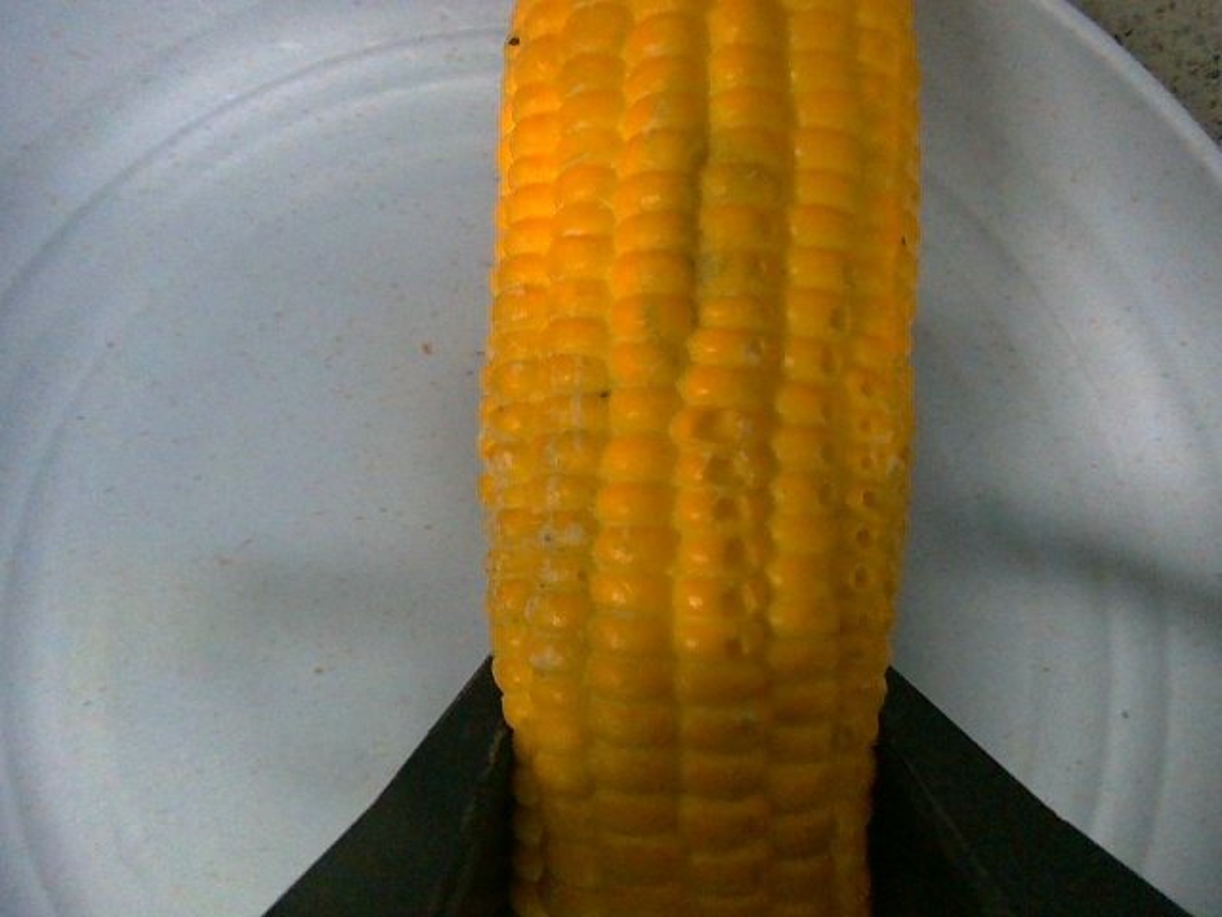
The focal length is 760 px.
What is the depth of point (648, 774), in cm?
6.8
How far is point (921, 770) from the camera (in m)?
0.069
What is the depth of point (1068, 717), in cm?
11.2
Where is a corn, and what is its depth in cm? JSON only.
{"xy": [697, 405], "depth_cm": 6.8}
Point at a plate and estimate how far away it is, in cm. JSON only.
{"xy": [249, 190], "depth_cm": 11.6}
